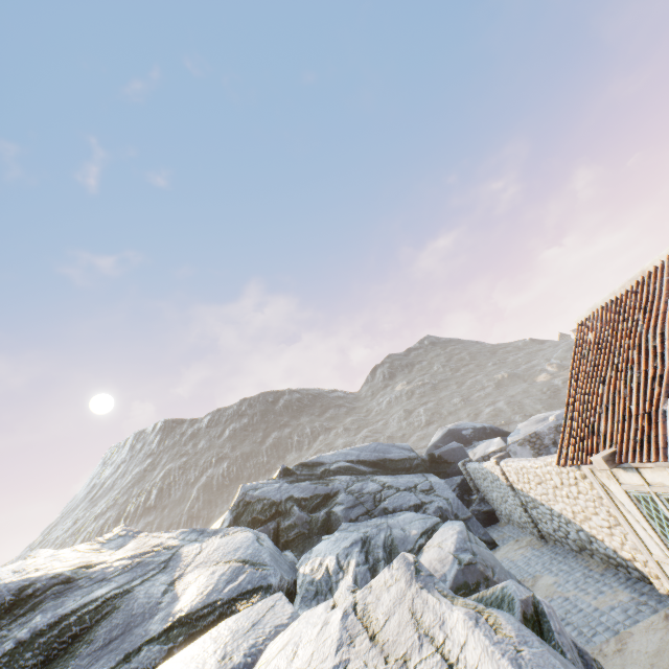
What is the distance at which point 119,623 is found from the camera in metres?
8.12

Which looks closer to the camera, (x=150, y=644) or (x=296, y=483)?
(x=150, y=644)

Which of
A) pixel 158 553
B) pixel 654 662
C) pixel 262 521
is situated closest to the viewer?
pixel 654 662

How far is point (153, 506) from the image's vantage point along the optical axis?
255 feet

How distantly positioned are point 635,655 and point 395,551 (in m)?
5.98

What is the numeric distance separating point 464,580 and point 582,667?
183 inches

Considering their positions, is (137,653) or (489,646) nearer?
(489,646)

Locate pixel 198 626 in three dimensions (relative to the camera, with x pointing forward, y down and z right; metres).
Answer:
(7.54, 6.59, -3.08)

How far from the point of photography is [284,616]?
6.54 metres

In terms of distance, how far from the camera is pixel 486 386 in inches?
3000

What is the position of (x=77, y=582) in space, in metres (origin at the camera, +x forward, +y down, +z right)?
(9.48, 7.04, -7.28)

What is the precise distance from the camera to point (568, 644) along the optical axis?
13.4ft

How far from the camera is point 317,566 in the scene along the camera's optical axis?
1112 cm

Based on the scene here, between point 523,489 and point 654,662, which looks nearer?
point 654,662

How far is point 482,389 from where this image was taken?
75.4 m

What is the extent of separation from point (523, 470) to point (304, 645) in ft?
33.7

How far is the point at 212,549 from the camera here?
36.8 ft

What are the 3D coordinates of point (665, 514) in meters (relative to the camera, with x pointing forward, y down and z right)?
(5.91, 3.19, 5.85)

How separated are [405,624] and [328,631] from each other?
3.65 ft

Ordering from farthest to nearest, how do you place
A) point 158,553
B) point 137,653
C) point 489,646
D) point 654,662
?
point 158,553 > point 137,653 > point 654,662 > point 489,646

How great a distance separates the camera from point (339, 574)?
10117mm

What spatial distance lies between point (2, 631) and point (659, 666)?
13361mm

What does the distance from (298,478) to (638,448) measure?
57.4 ft
